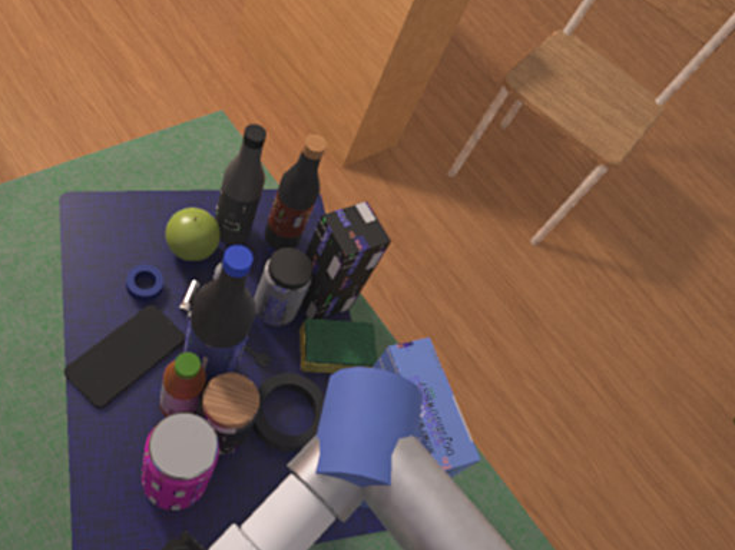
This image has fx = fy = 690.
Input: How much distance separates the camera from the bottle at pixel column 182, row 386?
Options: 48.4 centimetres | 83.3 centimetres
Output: 83.3 centimetres
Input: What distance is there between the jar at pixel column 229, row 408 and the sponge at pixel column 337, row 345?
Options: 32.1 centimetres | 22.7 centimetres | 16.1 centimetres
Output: 22.7 centimetres
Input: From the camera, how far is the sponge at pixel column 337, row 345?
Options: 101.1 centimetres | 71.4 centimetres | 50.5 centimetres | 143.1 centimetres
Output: 101.1 centimetres
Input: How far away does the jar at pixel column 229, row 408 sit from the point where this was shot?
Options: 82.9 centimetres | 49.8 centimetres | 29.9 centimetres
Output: 82.9 centimetres
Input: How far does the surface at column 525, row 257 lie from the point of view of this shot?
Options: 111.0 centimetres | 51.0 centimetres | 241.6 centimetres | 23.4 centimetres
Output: 241.6 centimetres
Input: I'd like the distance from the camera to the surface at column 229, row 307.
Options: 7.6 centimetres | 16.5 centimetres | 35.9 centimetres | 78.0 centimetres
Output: 78.0 centimetres
